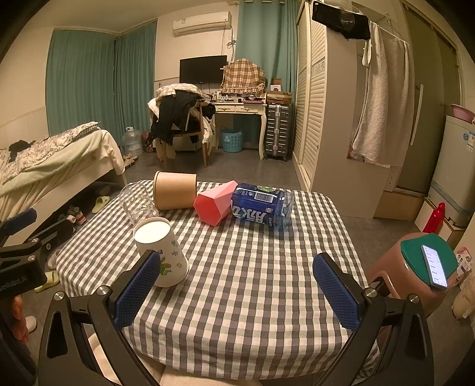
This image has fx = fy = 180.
- After rotating the image 360 degrees, does the white paper cup appear to the left of the blue bottle at x=266, y=205? Return JSON.
- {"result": "yes"}
- To set a cup down as far from the white paper cup as possible, which side of the image should it go on, left or right? Return JSON.
- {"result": "right"}
